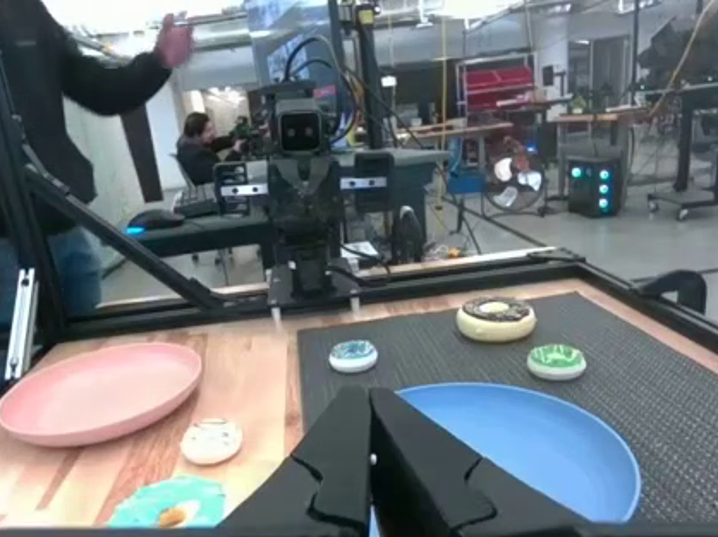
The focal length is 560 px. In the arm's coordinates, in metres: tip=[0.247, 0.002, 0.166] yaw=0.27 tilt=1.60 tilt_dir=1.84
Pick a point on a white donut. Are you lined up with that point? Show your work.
White donut: pixel (210, 443)
Spot straight below the gripper: below the image
Offset right in the image ~ -0.106 m
Offset up in the image ~ 0.292 m
Image right, in the arm's axes = (cos(yaw), sin(yaw)) = (cos(0.27), sin(0.27)) = (0.964, 0.267)
Image up, in the arm's axes = (-sin(yaw), cos(yaw)) = (-0.267, 0.964)
Move = offset right * image right + offset up * image up = -0.106 * (0.964, 0.267) + 0.292 * (-0.267, 0.964) = (-0.180, 0.253) m
New position = tip + move = (0.247, 0.002) + (-0.180, 0.253) = (0.067, 0.255) m
Distance to move = sqrt((-0.180)**2 + 0.253**2) = 0.310 m
Lined up (within 0.02 m)? 0.310 >= 0.02, so no
